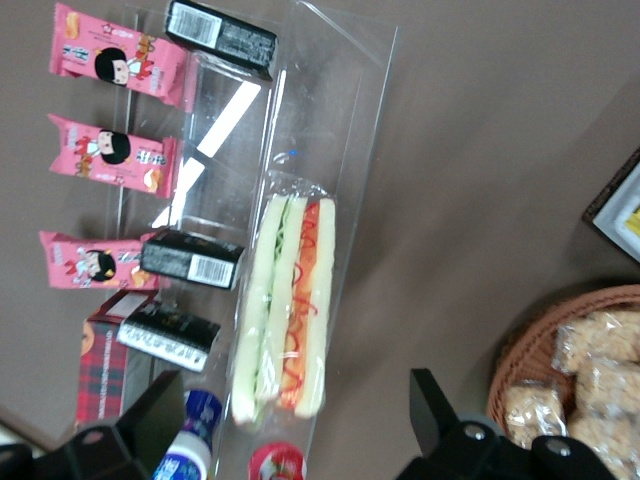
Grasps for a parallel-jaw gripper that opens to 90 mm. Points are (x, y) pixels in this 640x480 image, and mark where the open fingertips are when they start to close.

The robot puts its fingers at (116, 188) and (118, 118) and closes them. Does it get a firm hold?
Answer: Yes

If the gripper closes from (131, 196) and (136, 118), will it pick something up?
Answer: Yes

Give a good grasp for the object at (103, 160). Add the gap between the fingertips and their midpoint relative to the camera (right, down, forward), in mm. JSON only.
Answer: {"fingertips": [[121, 190], [127, 120]], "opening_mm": 69, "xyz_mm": [-199, -84, 380]}

